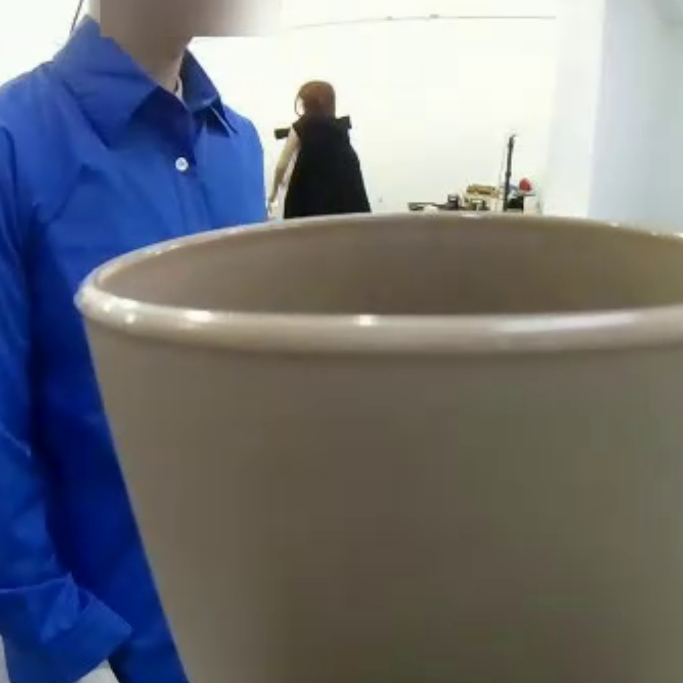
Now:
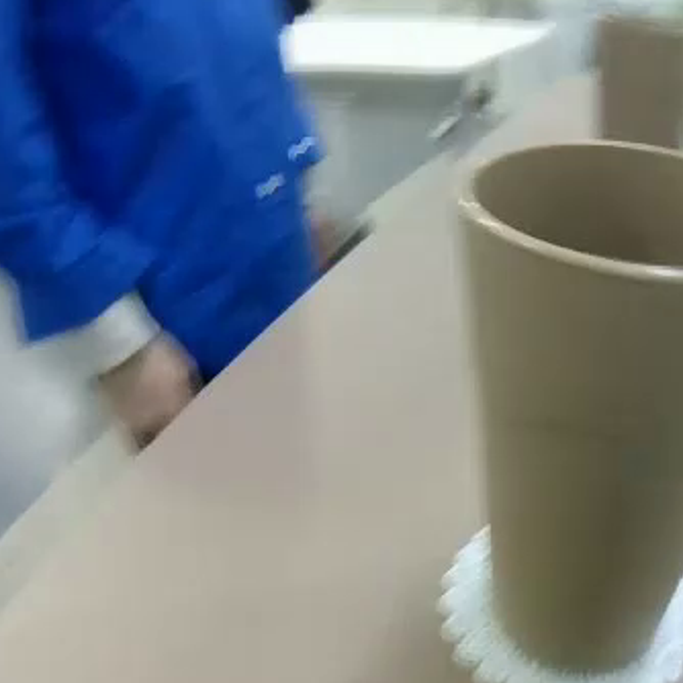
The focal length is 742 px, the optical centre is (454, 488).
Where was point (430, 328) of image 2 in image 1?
out of view
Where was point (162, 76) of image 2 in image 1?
hidden
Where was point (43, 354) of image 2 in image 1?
hidden
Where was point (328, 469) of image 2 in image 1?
out of view
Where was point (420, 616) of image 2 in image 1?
out of view
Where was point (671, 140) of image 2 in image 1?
hidden
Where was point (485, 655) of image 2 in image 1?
out of view
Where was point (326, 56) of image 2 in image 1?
hidden
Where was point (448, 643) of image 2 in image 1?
out of view
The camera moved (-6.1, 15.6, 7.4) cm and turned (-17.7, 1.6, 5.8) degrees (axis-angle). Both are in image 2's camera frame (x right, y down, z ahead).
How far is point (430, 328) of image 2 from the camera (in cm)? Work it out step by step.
Same point in image 1: out of view, so can't triangulate
Depth ≈ 41.7 cm
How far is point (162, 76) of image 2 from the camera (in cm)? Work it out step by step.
Same point in image 1: hidden, so can't triangulate
Depth ≈ 49.6 cm
